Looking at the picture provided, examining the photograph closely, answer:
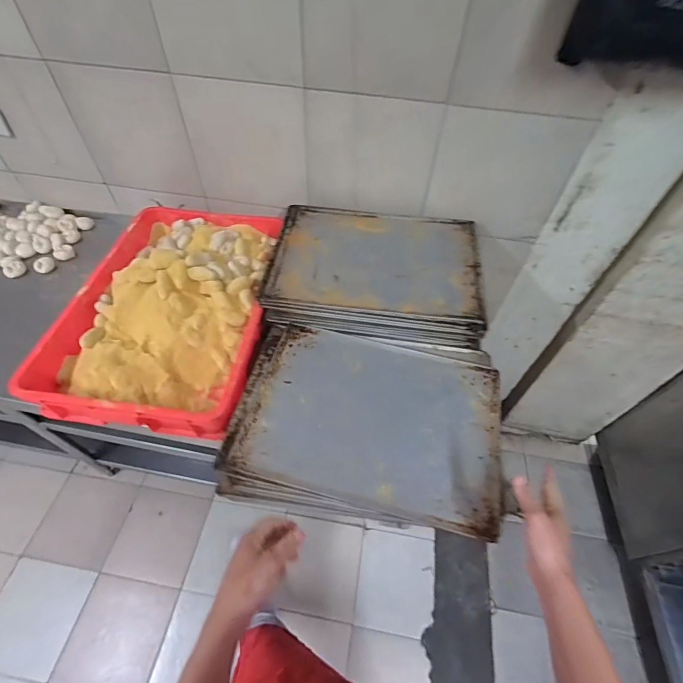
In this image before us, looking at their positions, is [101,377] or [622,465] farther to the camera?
[622,465]

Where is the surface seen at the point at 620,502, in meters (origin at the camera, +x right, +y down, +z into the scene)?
(0.989, 0.570, 1.331)

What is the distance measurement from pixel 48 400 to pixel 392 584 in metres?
1.185

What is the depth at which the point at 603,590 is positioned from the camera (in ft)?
4.297

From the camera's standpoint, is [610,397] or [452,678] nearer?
[452,678]

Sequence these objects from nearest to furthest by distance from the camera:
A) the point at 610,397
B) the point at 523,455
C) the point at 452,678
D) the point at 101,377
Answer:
1. the point at 101,377
2. the point at 452,678
3. the point at 610,397
4. the point at 523,455

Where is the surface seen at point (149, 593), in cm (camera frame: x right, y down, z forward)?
(-66.1, 86.9, 129.4)

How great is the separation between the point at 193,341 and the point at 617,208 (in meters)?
0.993

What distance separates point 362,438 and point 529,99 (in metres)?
0.731

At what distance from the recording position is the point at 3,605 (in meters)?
1.268

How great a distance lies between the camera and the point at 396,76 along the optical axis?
30.11 inches

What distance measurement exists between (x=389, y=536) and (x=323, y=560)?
24.9 cm

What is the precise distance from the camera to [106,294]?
891mm

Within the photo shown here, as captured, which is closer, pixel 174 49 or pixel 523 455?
pixel 174 49

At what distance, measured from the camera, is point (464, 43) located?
0.696 meters

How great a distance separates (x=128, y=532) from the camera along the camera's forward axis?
1.393 m

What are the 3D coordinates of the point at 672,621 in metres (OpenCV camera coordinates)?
(1.020, 0.863, 1.158)

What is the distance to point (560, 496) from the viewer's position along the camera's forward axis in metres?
1.494

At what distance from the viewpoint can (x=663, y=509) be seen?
112.1 cm

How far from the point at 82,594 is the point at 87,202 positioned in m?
1.302

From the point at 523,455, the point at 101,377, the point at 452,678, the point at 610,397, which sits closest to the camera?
the point at 101,377

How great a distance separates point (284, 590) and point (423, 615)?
469 mm

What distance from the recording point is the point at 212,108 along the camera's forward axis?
2.883 feet
